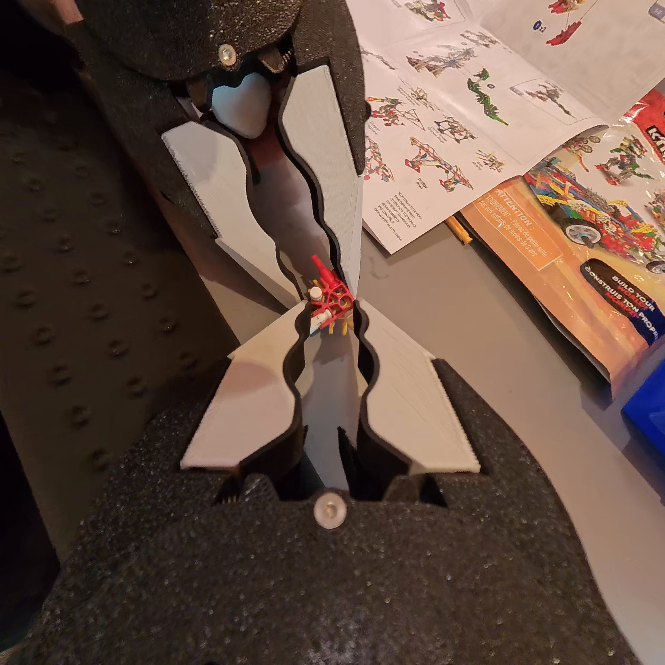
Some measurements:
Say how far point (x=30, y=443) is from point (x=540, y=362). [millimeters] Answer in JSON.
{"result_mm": 277}

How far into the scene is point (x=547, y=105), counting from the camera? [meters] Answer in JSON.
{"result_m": 0.244}

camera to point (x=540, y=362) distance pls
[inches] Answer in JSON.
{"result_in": 7.4}

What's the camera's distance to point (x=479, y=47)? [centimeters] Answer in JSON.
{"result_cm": 28.3}

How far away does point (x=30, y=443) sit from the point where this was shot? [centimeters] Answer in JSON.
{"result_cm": 11.7}

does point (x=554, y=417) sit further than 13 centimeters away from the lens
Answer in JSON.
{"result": true}

